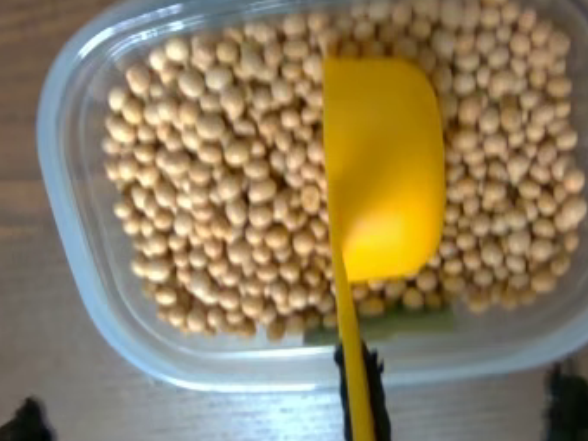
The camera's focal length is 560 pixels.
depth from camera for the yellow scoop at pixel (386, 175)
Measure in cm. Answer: 14.7 cm or so.
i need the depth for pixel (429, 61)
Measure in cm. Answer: Pixel (429, 61) sits about 15.8 cm away.
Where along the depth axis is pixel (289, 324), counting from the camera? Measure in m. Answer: Roughly 0.179 m from the viewpoint.
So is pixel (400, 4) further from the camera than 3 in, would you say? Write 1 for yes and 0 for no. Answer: 1
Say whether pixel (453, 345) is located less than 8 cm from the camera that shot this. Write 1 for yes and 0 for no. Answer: 0
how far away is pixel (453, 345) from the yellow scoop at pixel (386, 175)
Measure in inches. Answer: 2.3 in or so.
